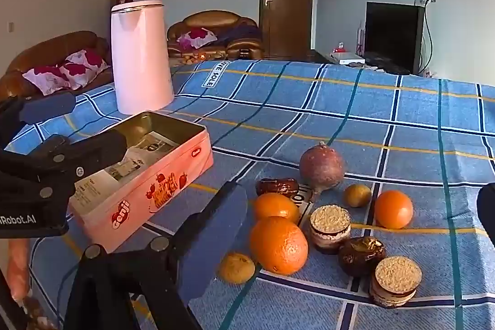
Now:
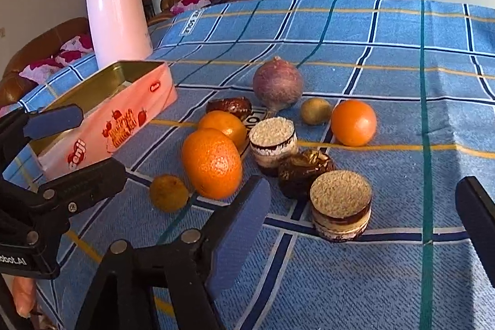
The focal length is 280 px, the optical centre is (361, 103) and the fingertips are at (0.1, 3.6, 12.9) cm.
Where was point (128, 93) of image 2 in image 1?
[171, 158]
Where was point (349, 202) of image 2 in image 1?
[406, 281]
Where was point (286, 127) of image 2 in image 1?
[343, 215]
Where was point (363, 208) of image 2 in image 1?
[416, 285]
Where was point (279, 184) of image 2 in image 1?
[340, 263]
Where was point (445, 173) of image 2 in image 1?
[468, 252]
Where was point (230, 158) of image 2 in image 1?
[302, 245]
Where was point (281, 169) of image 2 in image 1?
[343, 252]
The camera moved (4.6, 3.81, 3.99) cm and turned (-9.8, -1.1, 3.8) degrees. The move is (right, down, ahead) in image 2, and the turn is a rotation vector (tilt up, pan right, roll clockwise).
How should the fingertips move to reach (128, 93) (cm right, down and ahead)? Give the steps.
Same point in image 1: (171, 158)
Lens distortion: too large to triangulate
Estimated depth ≈ 20.9 cm
Right of the camera ≈ -23.6 cm
Down from the camera ≈ -1.0 cm
Offset = (right, down, depth) − fingertips = (-23.6, -1.0, 20.9) − (0.1, 3.6, 12.9) = (-23.7, -4.6, 8.0) cm
Would closing now pinch that exact spot? no
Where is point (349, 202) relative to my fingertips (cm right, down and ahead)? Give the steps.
Same point in image 1: (406, 281)
Lens distortion: too large to triangulate
Estimated depth ≈ 13.4 cm
Right of the camera ≈ -0.6 cm
Down from the camera ≈ 4.9 cm
Offset = (right, down, depth) − fingertips = (-0.6, 4.9, 13.4) − (0.1, 3.6, 12.9) = (-0.7, 1.3, 0.5) cm
Would closing now pinch that exact spot? maybe
